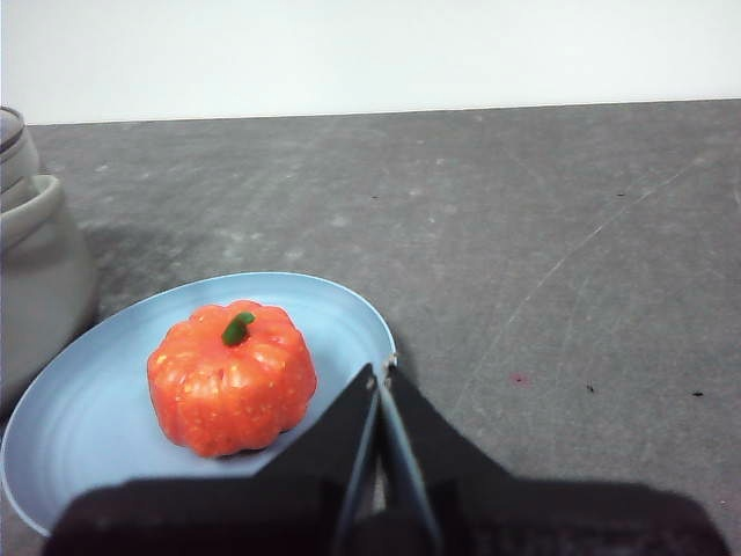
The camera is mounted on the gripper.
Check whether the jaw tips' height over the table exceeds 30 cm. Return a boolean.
false
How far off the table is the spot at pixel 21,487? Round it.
2 cm
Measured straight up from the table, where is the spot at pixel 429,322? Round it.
0 cm
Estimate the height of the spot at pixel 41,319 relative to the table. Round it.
5 cm
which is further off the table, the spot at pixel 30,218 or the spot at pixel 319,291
the spot at pixel 30,218
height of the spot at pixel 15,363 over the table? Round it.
4 cm
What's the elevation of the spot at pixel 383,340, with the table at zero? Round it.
2 cm
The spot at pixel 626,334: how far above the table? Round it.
0 cm
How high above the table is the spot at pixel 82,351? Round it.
2 cm
